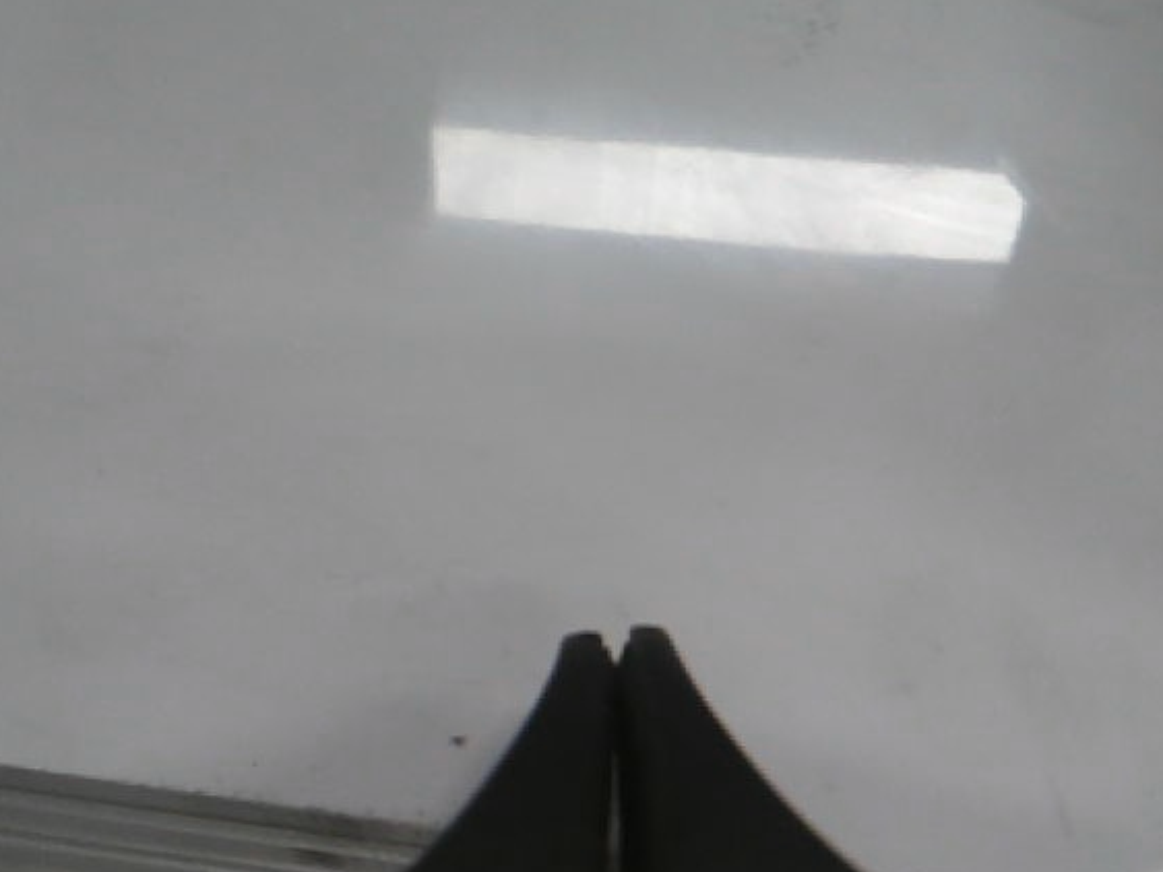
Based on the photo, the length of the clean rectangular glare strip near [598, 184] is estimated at 107 mm.
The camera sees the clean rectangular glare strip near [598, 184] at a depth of 183 mm.
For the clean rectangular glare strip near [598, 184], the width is 17 mm.
